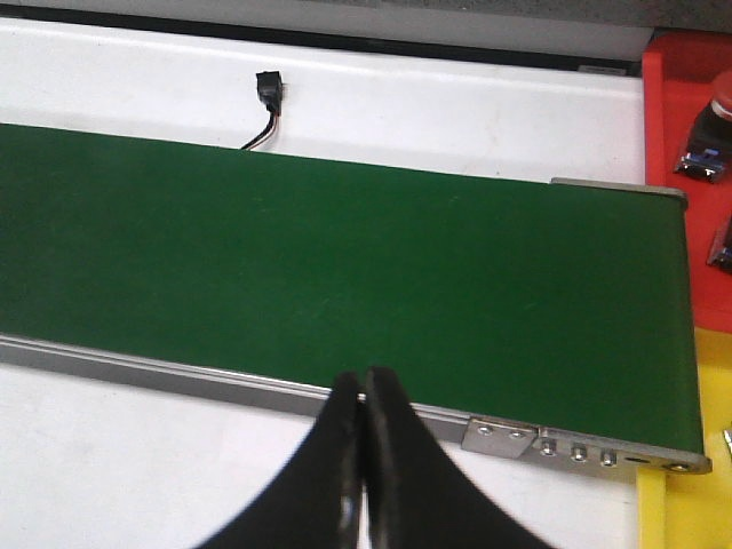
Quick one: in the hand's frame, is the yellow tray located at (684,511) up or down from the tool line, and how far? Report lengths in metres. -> Move the gripper 0.171 metres down.
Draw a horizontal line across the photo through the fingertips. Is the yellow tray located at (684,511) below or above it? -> In the photo, the yellow tray located at (684,511) is below the fingertips.
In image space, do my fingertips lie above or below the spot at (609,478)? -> The fingertips appear above the spot at (609,478) in the photo.
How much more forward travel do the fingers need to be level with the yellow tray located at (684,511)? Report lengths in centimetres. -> 15.0 centimetres ahead.
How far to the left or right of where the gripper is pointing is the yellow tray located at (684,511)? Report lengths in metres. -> It comes to 0.175 metres right.
